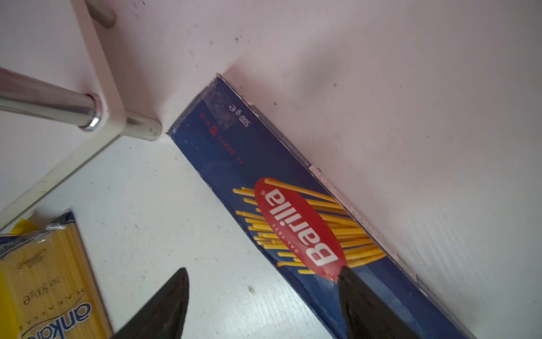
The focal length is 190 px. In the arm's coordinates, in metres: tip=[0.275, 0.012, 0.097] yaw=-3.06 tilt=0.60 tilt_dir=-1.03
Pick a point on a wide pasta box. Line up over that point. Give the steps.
Wide pasta box: pixel (311, 234)
Going straight down, the gripper lands at: (277, 245)
Error right in the picture ≈ 0.025 m
Error up in the picture ≈ 0.009 m
Picture right, in the arm's axes = (cos(yaw), sin(yaw)) = (cos(-3.06), sin(-3.06)) = (-0.997, -0.082)
Picture up, in the arm's axes = (-sin(yaw), cos(yaw)) = (0.082, -0.997)
Move = error right × picture right + error up × picture up = 0.025 × (-0.997, -0.082) + 0.009 × (0.082, -0.997) = (-0.024, -0.011) m
New position = tip + move = (0.275, 0.012) + (-0.024, -0.011) = (0.251, 0.001) m
Length of the move = √((-0.024)² + (-0.011)²) = 0.026 m
Lined up before the move (within 0.02 m)? 0.026 ≥ 0.02, so no
